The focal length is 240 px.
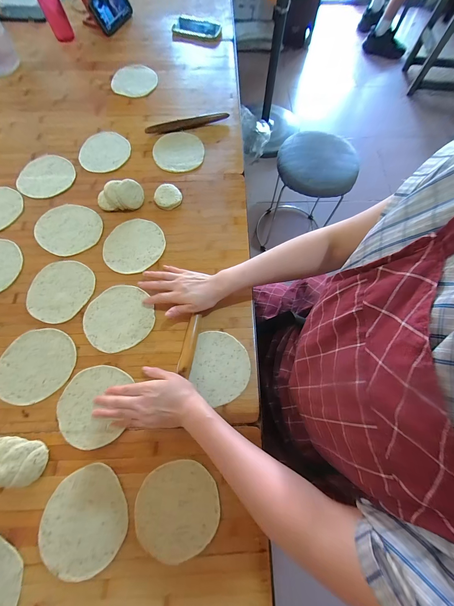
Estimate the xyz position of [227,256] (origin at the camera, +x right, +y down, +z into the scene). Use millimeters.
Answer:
(0, -104, 529)

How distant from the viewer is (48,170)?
595 millimetres

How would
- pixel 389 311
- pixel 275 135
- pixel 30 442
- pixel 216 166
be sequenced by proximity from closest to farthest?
pixel 389 311, pixel 30 442, pixel 216 166, pixel 275 135

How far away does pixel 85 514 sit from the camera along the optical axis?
0.372 meters

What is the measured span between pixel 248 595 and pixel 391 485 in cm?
33.4

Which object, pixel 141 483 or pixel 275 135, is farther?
pixel 275 135

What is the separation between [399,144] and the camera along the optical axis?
159.6cm

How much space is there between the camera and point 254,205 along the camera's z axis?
1.376 meters

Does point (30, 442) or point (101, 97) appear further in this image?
point (101, 97)

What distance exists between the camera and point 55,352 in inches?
17.80

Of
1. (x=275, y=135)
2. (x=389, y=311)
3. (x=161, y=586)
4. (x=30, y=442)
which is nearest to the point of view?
(x=389, y=311)

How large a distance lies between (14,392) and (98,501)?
0.243 m

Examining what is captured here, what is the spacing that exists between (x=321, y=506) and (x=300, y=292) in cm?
39.2

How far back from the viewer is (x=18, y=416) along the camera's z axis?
41.8 centimetres

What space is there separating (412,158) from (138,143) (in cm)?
186.4

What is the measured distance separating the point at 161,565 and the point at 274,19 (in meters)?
2.834

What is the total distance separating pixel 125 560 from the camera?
14.01 inches

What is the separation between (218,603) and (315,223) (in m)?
1.416

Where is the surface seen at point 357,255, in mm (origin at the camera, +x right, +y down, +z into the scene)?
(159, -58, 289)

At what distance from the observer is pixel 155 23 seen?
32.21 inches

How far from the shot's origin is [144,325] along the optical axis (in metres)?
0.470

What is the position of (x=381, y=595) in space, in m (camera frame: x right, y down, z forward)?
(0.119, 0.226, 0.183)
